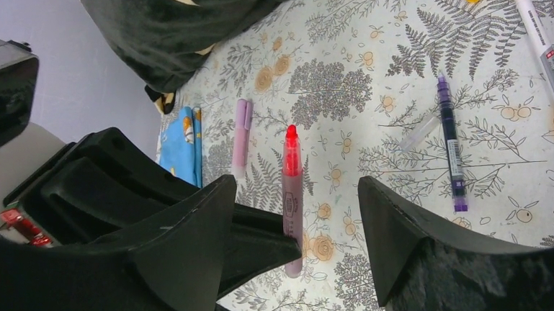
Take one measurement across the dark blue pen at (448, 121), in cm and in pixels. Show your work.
Physical size ≈ 12.1 cm
Endpoints: (441, 72), (461, 211)
Apparent size = √((461 - 441)² + (211 - 72)²) = 140 px
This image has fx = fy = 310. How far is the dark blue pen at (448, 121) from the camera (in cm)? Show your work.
Distance from the camera = focal length × physical size / apparent size = 310 × 12.1 / 140 = 26.8 cm
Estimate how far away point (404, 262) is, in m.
0.088
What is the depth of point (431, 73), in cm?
28.4
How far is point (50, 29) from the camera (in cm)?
62.6
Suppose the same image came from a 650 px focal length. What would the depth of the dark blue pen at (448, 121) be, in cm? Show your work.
Distance from the camera = focal length × physical size / apparent size = 650 × 12.1 / 140 = 56.2 cm
